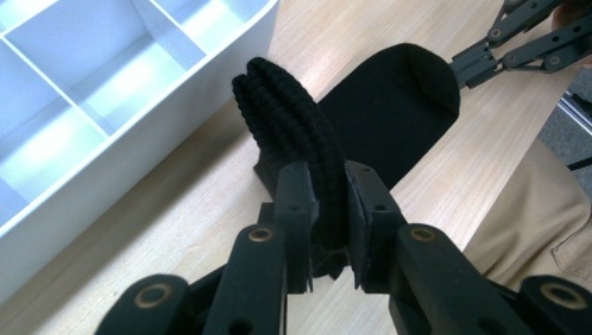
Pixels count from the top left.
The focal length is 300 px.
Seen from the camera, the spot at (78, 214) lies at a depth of 14.5 cm.
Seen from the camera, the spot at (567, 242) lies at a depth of 32.3 cm.
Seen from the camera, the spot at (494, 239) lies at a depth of 32.8 cm.
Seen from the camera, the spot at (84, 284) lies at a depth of 17.3 cm.
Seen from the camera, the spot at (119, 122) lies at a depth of 19.0 cm.
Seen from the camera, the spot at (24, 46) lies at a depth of 14.5 cm.
